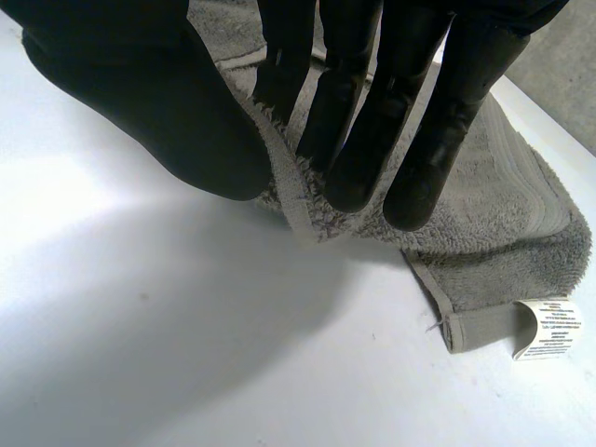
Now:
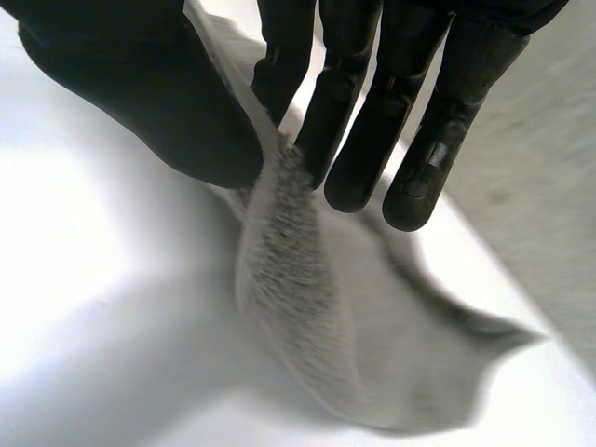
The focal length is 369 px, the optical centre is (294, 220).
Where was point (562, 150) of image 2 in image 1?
out of view
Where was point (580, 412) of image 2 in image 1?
out of view
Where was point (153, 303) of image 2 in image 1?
hidden
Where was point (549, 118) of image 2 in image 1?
out of view
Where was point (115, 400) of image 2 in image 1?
[340, 275]
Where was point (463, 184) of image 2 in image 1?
[581, 109]
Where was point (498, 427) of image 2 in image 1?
out of view
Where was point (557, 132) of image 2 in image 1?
out of view
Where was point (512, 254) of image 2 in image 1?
out of view
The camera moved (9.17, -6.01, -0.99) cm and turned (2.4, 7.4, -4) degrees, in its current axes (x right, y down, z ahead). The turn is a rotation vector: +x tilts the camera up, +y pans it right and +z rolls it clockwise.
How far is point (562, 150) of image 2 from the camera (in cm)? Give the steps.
In image 1: out of view, so can't triangulate
Estimated depth ≈ 56.0 cm
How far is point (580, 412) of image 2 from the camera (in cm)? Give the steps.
In image 1: out of view, so can't triangulate
Estimated depth ≈ 48.9 cm
